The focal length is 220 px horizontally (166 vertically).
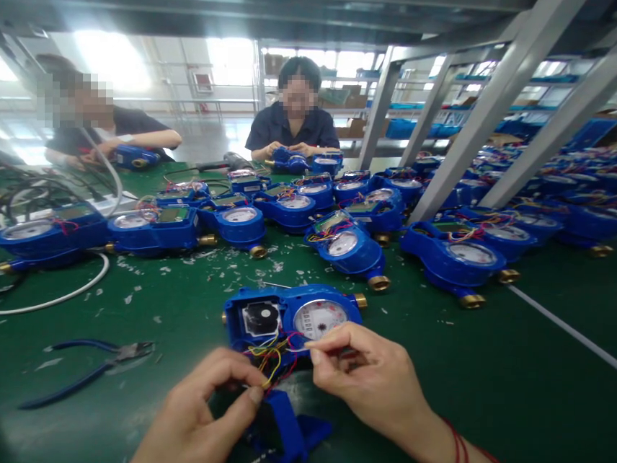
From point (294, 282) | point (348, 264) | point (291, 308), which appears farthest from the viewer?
point (294, 282)

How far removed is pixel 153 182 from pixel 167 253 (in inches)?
18.88

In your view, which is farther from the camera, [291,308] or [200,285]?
[200,285]

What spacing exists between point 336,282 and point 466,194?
1.493ft

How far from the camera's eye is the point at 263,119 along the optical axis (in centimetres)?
104.4

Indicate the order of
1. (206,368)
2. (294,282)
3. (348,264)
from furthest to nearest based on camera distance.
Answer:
1. (294,282)
2. (348,264)
3. (206,368)

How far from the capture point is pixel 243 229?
395 mm

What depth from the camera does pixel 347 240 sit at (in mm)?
380

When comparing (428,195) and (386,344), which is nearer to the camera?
(386,344)

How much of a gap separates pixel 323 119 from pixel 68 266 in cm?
120.6

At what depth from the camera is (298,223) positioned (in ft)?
1.562

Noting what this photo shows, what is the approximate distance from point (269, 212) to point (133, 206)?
402 millimetres

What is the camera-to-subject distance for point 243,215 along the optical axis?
0.417 m

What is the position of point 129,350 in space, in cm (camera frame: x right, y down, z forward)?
(-22.5, 19.9, 25.9)

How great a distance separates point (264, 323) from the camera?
9.79 inches

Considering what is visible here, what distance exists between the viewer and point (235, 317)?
237 millimetres

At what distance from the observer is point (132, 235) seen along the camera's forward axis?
1.159ft

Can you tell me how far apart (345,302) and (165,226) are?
322 mm

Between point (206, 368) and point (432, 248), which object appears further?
point (432, 248)

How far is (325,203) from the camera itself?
0.537 metres

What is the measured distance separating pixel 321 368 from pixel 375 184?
589mm

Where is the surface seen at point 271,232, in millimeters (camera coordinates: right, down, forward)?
(-87, 3, 518)

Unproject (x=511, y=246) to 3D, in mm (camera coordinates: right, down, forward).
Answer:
(340, 34, 403)
